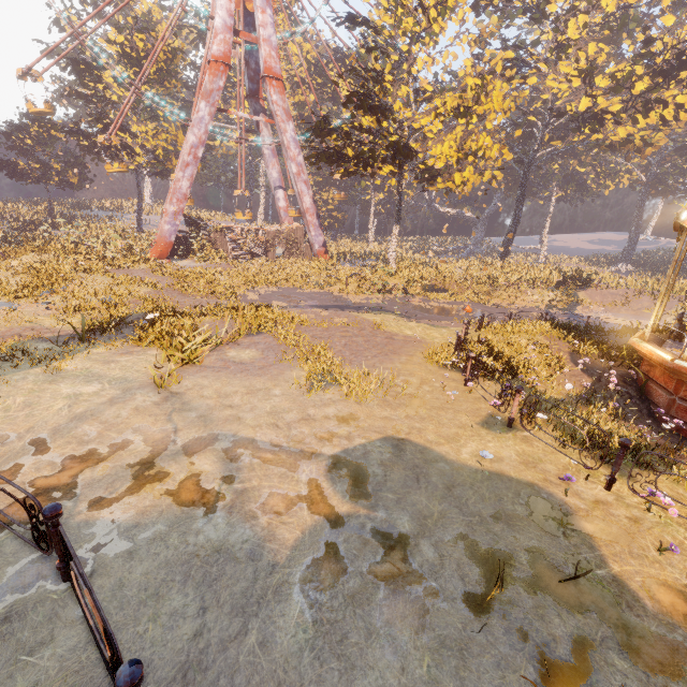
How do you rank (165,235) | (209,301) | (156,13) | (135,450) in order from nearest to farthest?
1. (135,450)
2. (209,301)
3. (165,235)
4. (156,13)

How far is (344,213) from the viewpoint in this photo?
55594mm

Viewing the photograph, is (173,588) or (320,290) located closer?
(173,588)

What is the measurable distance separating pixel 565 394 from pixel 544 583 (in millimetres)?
7080

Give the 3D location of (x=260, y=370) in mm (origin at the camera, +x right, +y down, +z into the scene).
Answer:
(-2206, 726, 9109)

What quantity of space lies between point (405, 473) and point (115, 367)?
742 cm

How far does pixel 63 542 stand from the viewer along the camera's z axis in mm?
3354

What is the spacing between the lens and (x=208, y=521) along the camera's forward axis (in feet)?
15.1

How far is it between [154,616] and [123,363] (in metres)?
6.88

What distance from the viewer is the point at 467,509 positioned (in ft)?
17.0

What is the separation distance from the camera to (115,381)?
7.83 m

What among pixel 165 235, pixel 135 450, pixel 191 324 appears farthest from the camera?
pixel 165 235

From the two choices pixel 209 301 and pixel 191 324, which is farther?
pixel 209 301

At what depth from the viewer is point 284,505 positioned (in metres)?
4.98

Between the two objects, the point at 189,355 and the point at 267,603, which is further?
the point at 189,355

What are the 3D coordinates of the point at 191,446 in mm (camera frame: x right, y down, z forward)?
(-2708, 1828, 6125)

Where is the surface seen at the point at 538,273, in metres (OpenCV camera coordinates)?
(17.23, -6.22, 30.38)

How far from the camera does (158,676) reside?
9.90 feet

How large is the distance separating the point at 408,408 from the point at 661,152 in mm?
60481

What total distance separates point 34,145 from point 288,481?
54.6m

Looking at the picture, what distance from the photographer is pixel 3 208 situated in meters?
44.5

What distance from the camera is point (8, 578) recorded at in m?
3.72

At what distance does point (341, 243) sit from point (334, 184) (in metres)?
10.0
